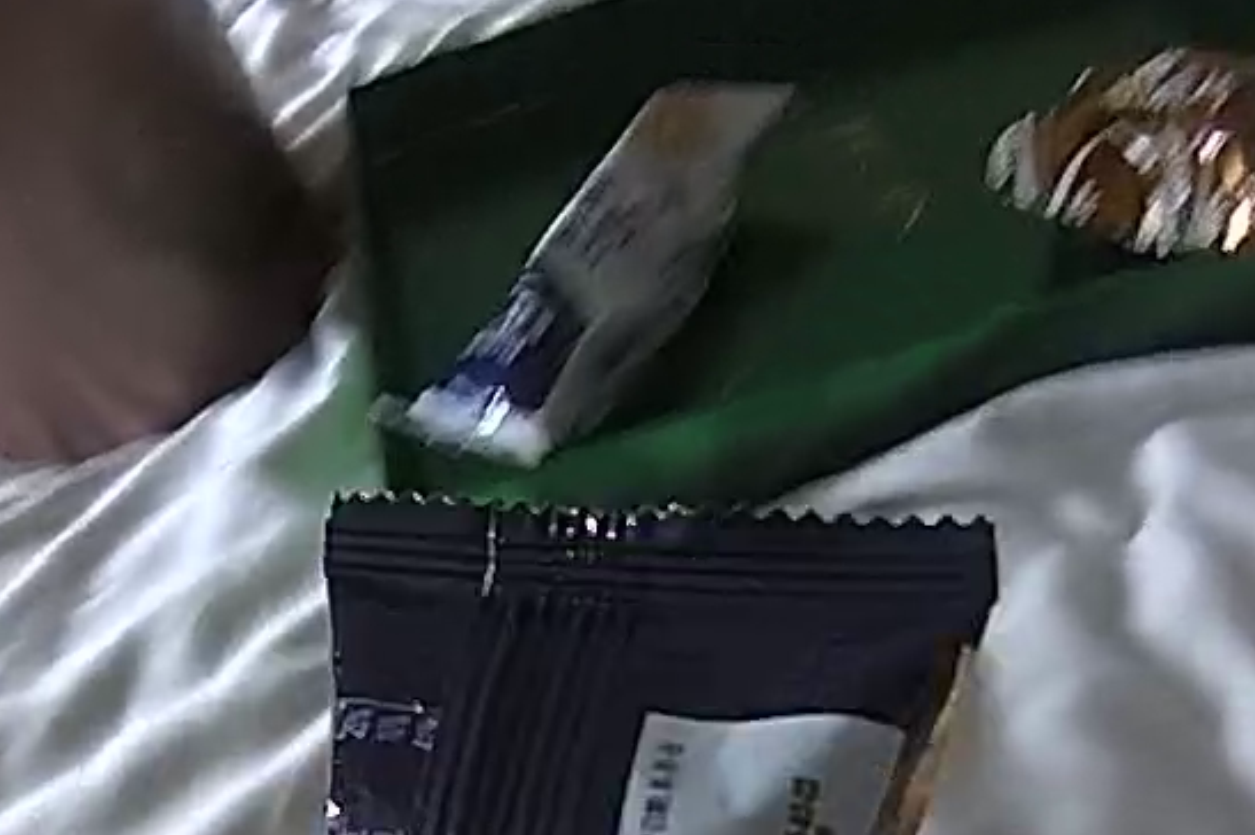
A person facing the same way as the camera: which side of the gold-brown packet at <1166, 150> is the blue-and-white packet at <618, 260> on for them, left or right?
left
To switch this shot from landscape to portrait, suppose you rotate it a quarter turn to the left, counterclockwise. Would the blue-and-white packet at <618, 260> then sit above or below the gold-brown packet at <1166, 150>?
below
